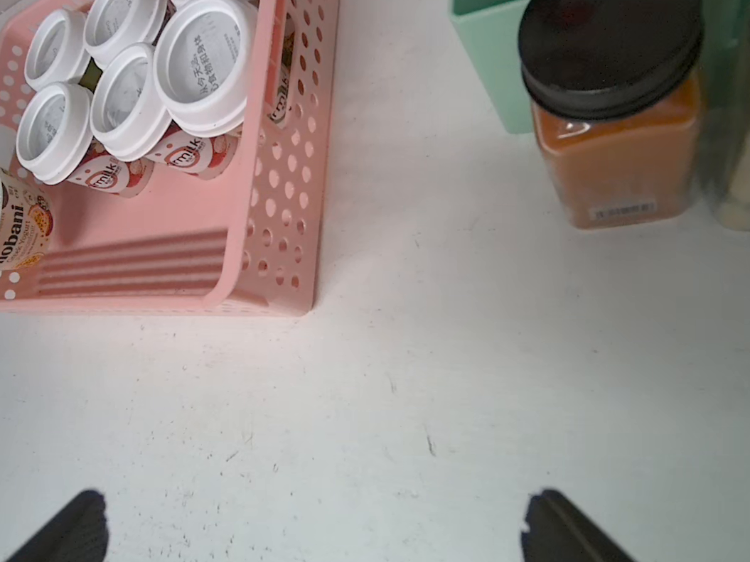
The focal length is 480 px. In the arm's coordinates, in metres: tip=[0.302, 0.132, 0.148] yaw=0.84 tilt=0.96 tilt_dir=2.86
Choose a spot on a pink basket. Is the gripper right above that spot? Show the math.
Pink basket: pixel (200, 243)
Going straight down, the gripper lands at: (486, 476)
Offset right in the image ~ -0.178 m
Offset up in the image ~ 0.133 m
Image right, in the arm's axes = (cos(yaw), sin(yaw)) = (cos(0.84), sin(0.84)) = (0.667, 0.745)
Image up, in the arm's axes = (-sin(yaw), cos(yaw)) = (-0.745, 0.667)
Move = offset right * image right + offset up * image up = -0.178 * (0.667, 0.745) + 0.133 * (-0.745, 0.667) = (-0.218, -0.044) m
Target = tip + move = (0.302, 0.132) + (-0.218, -0.044) = (0.084, 0.088) m
Distance to move = sqrt((-0.218)**2 + (-0.044)**2) = 0.222 m
Lined up (within 0.02 m)? 0.222 >= 0.02, so no
